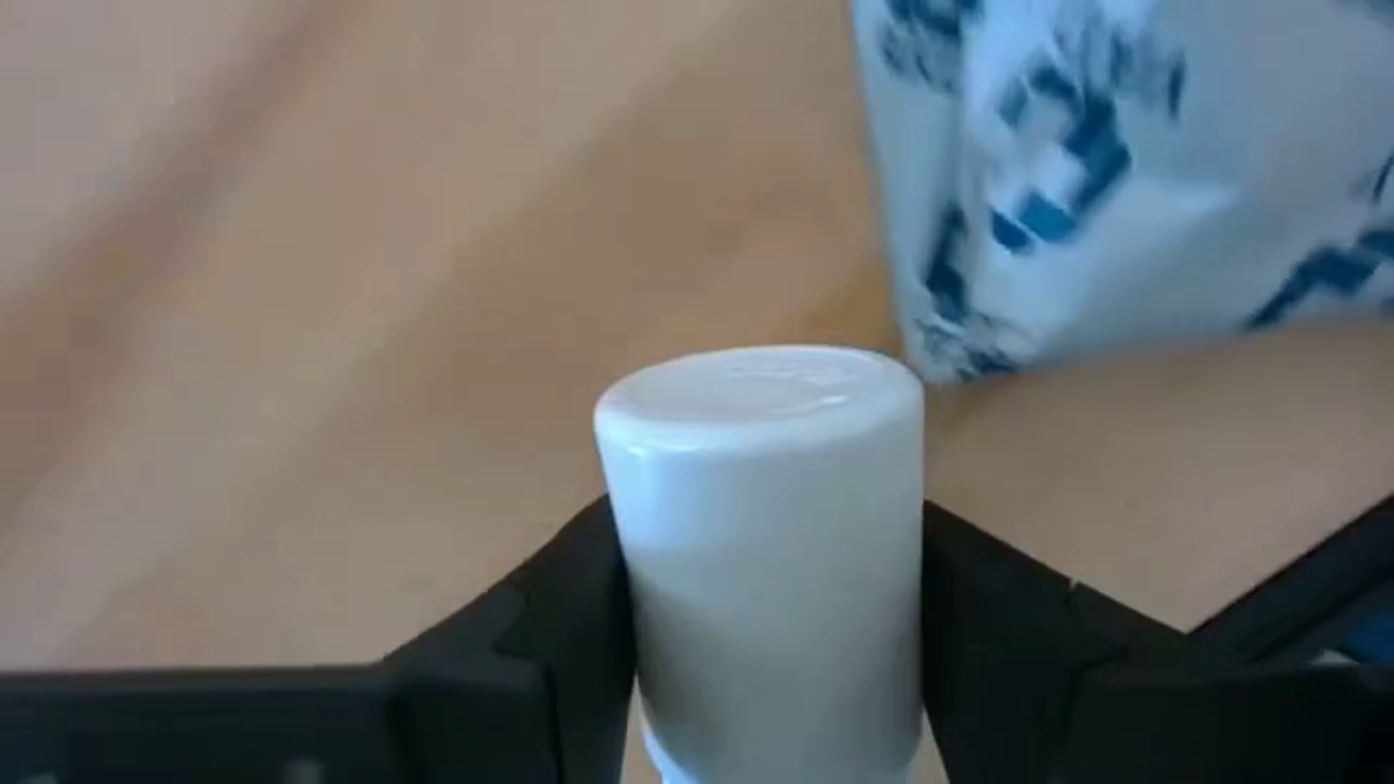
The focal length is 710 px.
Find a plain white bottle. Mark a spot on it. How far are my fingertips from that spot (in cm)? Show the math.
Where the fingertips would meet: pixel (768, 521), depth ~ 11.0 cm
Plain white bottle: pixel (763, 438), depth ~ 7.3 cm
Ahead = object depth - fingertip depth = 7.3 - 11.0 = -3.7 cm
Right of the fingertips ~ -0.4 cm
Down from the fingertips ~ -1.5 cm
Straight-line distance = sqrt(ahead**2 + right**2 + down**2) = sqrt((-3.7)**2 + (-0.4)**2 + (-1.5)**2) = 4.0 cm
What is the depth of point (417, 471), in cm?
12.7
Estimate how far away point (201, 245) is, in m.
0.118
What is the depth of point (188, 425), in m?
0.125
